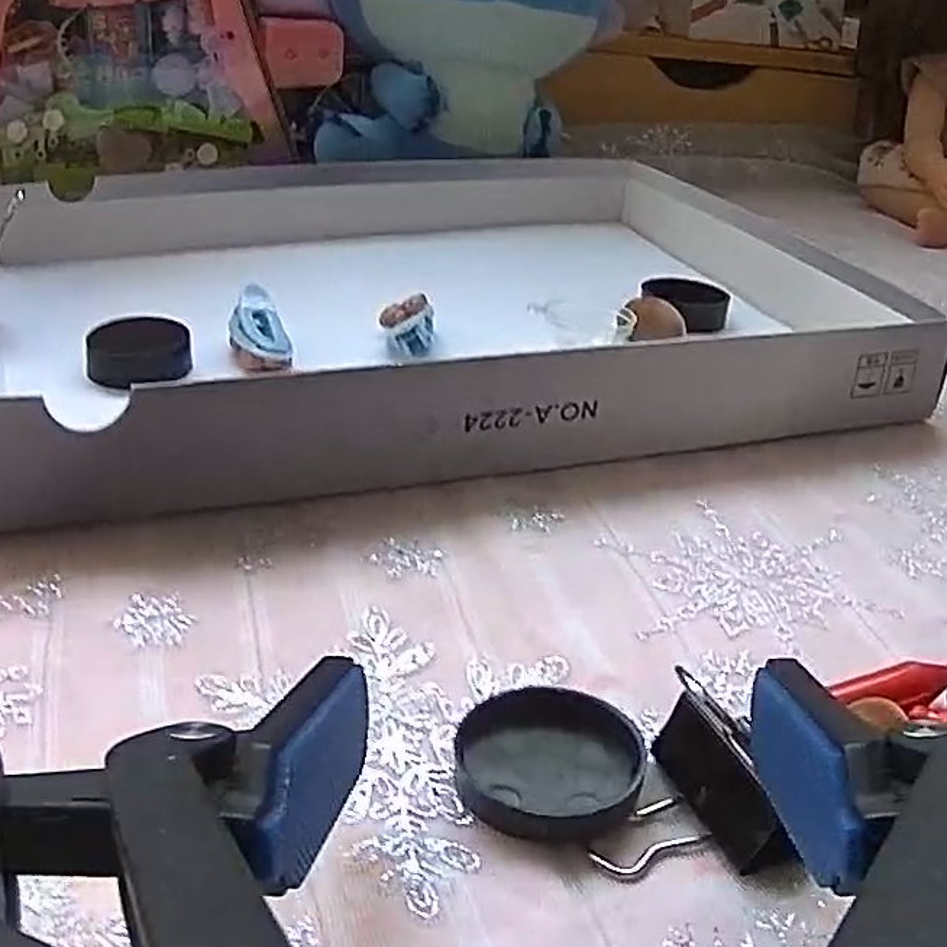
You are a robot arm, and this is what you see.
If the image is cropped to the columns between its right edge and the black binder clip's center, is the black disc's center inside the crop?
no

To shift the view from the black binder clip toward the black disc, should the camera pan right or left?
left

